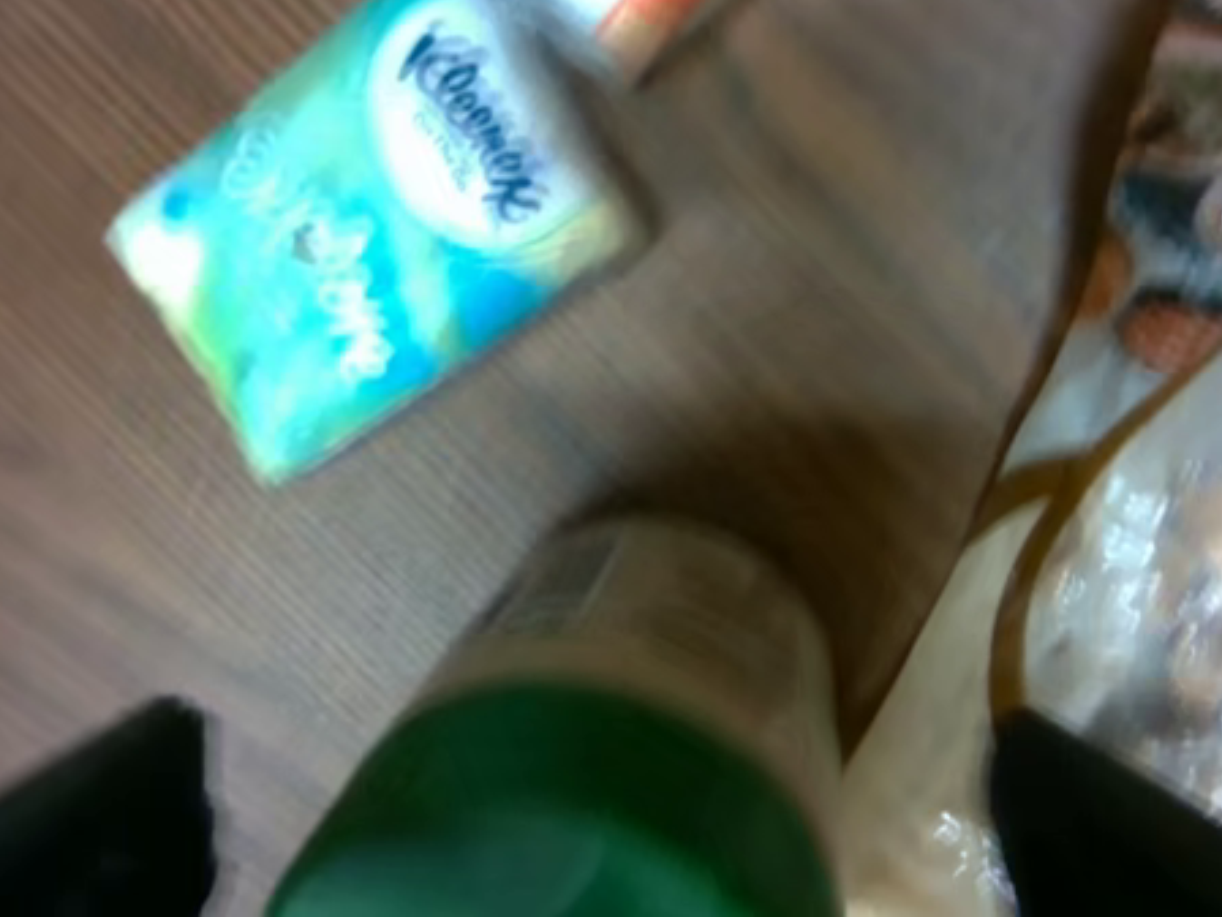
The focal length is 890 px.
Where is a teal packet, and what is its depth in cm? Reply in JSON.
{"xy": [395, 205], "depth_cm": 12.9}
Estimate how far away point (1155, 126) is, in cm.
11.7
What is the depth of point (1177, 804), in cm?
7.0
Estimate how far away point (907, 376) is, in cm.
15.0
